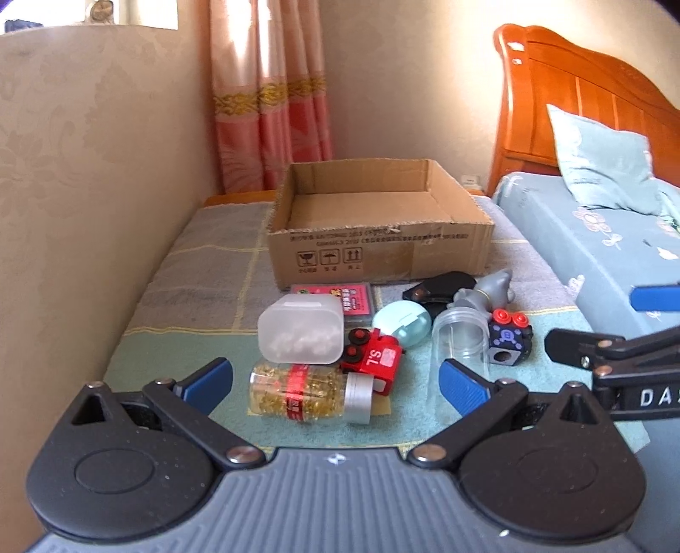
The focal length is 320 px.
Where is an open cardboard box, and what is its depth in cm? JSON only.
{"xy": [378, 251], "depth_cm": 32.4}
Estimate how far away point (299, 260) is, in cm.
32.4
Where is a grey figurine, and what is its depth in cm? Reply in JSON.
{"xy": [485, 294], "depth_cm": 28.4}
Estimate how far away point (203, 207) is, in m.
0.535
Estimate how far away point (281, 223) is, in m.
0.387
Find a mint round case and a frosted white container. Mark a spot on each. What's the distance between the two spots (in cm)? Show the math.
Mint round case: at (402, 326), depth ≈ 28.2 cm
Frosted white container: at (302, 332), depth ≈ 23.6 cm
Offset across the image ≈ 8.5 cm
Depth offset = 28.2 − 23.6 = 4.6 cm
Distance = √(offset across the image² + depth offset²) = √(8.5² + 4.6²) = 9.7 cm
